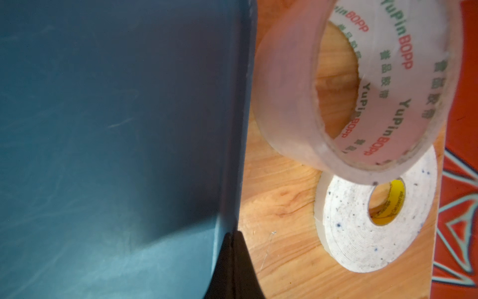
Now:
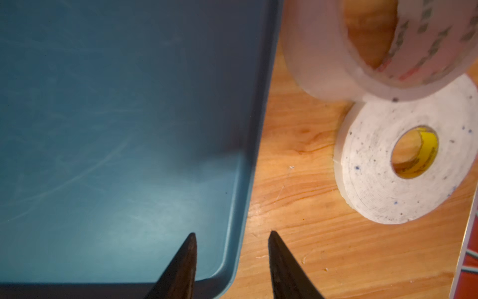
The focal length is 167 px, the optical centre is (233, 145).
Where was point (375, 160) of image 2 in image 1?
[354, 214]
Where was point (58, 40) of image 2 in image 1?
out of view
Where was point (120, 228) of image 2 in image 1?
out of view
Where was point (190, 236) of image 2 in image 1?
on the gripper
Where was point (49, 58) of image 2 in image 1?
out of view
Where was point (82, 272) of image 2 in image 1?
out of view
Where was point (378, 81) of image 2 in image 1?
[357, 168]
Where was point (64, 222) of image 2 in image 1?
out of view
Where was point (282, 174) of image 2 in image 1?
[264, 242]
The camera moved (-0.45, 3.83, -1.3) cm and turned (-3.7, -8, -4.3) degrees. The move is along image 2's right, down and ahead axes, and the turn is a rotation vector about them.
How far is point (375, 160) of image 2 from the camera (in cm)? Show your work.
Match in image 1: (354, 214)
Lens distortion: small
Corrected for the turn = (354, 214) rotated by (3.7, 8, 4.3) degrees = (384, 219)
Disparity in y = 219 - 160 = 59 px
Pixels from centre = 219 - 145 = 74 px
Depth = (focal length * move down - pixels from centre * move ahead) / disparity = (167 * 3.83 - 74 * (-1.3)) / 59 = (639.61 - (-96.2)) / 59 = 735.81 / 59 = 12.5 cm
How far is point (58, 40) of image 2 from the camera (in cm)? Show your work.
Match in image 1: out of view, so can't triangulate
Estimated depth: about 9.5 cm
